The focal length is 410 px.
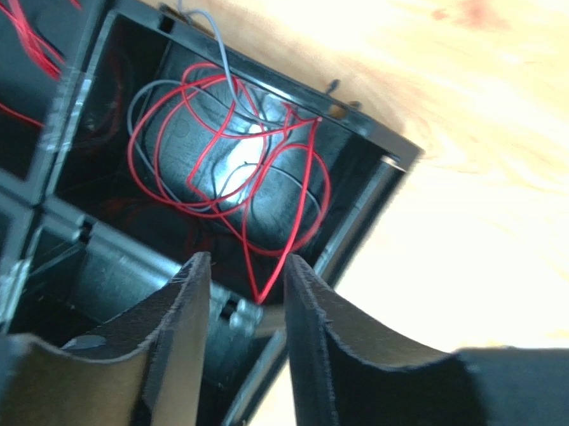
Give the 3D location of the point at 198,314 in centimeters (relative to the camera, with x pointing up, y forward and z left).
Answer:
(-2.6, 10.4, 2.2)

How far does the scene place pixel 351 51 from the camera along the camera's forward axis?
25.8cm

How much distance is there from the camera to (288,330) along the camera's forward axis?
4.95 inches

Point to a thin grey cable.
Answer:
(224, 60)

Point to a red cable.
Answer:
(219,161)

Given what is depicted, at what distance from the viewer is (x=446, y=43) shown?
25.3 centimetres

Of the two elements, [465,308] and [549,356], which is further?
[465,308]

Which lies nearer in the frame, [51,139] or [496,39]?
[51,139]

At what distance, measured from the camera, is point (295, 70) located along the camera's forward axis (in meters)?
0.263

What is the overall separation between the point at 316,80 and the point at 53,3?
182 millimetres

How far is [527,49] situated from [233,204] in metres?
0.202

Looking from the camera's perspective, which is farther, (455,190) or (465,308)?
(465,308)

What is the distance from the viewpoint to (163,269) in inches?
8.59

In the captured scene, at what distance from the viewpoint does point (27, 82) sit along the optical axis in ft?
0.897

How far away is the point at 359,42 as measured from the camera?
0.256 meters

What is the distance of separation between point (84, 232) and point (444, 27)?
238 millimetres

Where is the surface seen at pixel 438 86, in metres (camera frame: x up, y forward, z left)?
(0.077, 0.260, -0.093)

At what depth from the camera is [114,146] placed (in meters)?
0.255

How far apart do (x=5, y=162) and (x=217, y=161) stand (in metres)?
0.127
